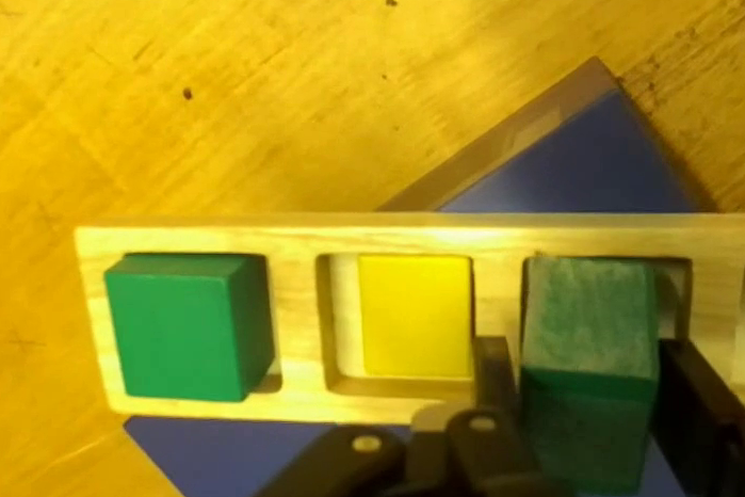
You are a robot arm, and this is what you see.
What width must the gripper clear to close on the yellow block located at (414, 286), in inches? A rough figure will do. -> Roughly 1 inch
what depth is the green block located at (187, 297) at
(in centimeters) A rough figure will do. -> Roughly 18 centimeters
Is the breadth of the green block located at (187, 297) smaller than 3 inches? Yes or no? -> Yes
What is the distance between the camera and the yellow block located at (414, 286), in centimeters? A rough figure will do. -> Roughly 18 centimeters
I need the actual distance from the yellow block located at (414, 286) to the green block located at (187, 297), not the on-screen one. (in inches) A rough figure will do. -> Roughly 2 inches
